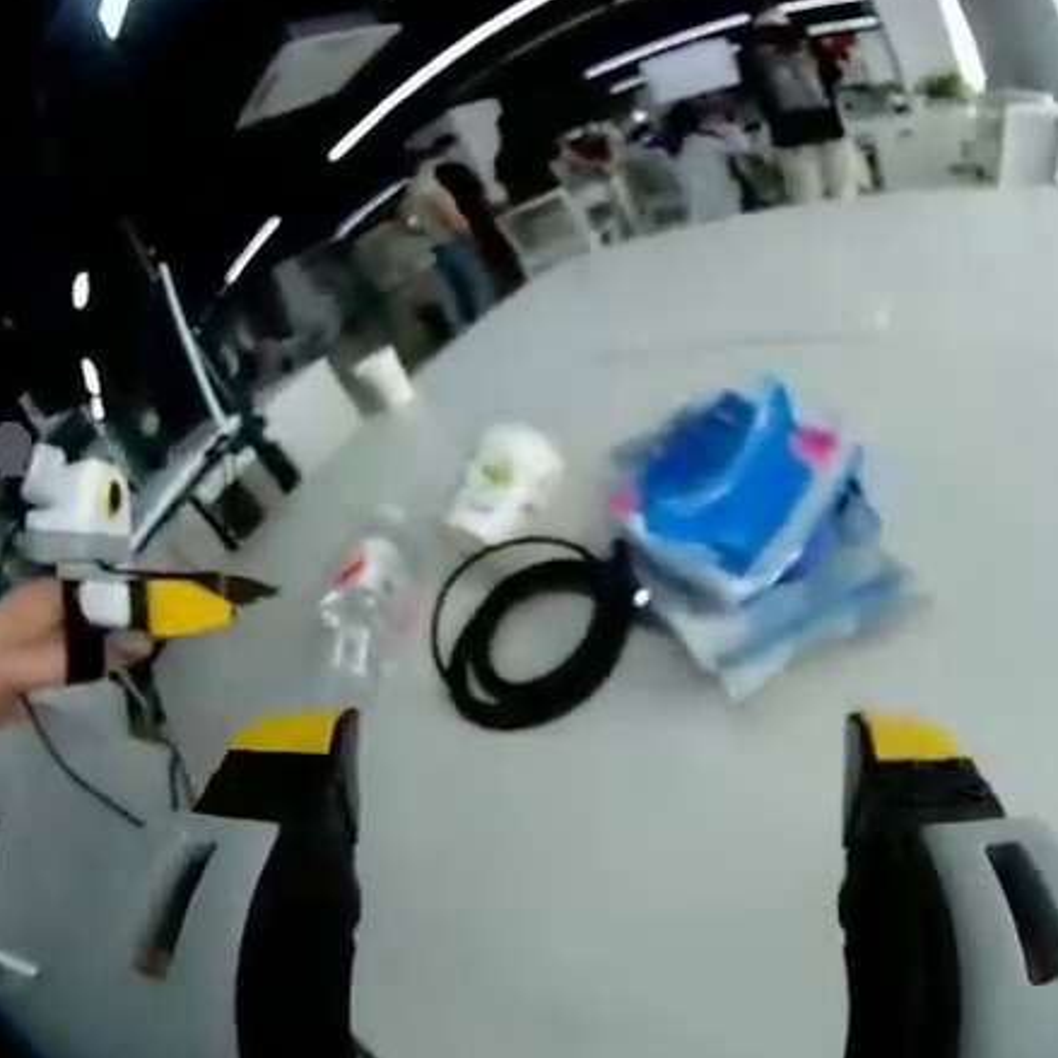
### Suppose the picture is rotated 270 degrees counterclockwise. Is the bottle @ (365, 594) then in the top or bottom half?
Top.

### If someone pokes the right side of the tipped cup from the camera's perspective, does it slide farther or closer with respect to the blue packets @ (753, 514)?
Farther.

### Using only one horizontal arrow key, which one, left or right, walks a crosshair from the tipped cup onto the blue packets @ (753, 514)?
Right.

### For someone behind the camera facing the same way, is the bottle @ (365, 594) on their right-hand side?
No.

